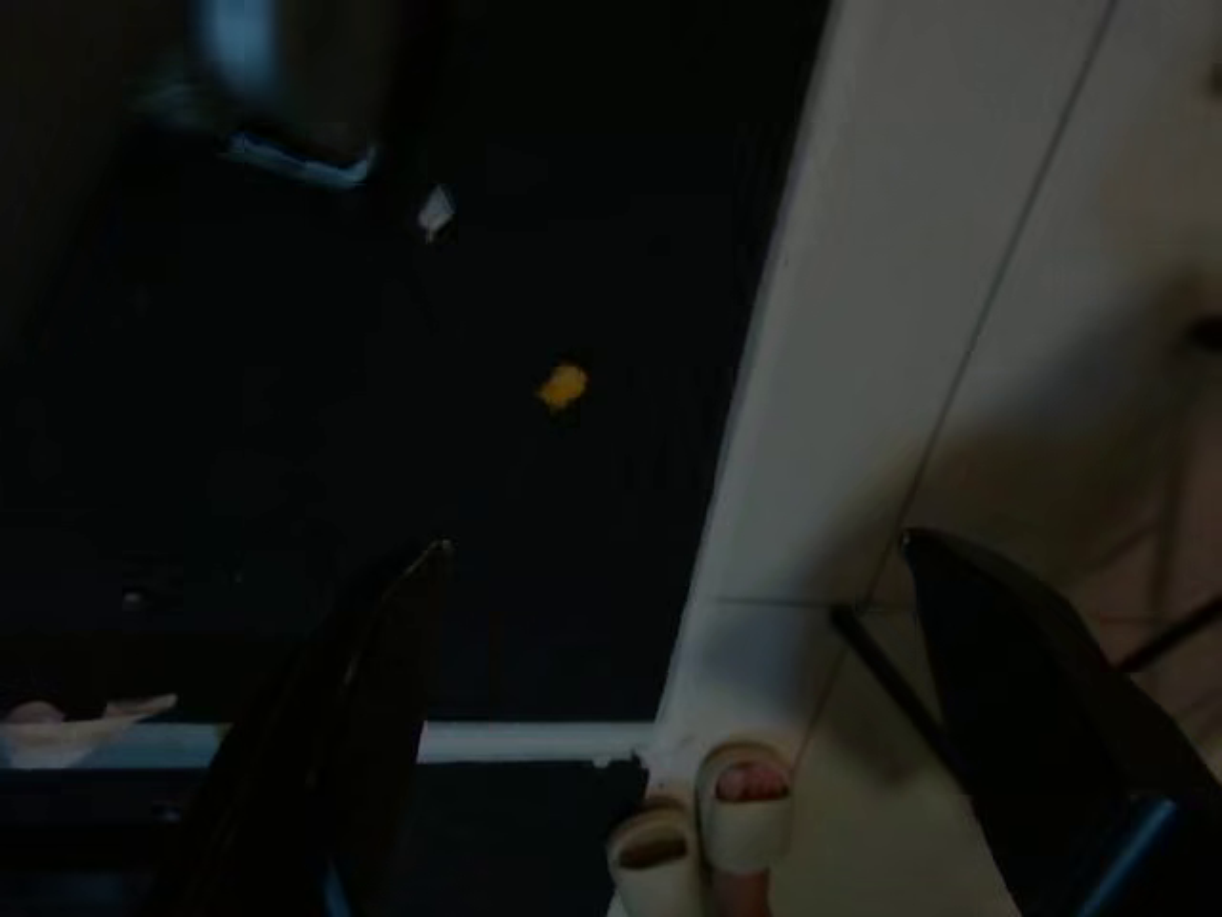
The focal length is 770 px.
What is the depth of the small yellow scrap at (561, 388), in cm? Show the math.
True size ≈ 3.8 cm
Opposite edges: (546, 404), (581, 369)
Size in pixels = √((581 − 546)² + (404 − 369)²) = 49 px
Distance = focal length × true size ÷ size in pixels = 770 × 3.8 ÷ 49 = 59.7 cm
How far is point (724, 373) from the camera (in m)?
0.620
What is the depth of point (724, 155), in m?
0.548
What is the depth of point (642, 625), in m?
0.746
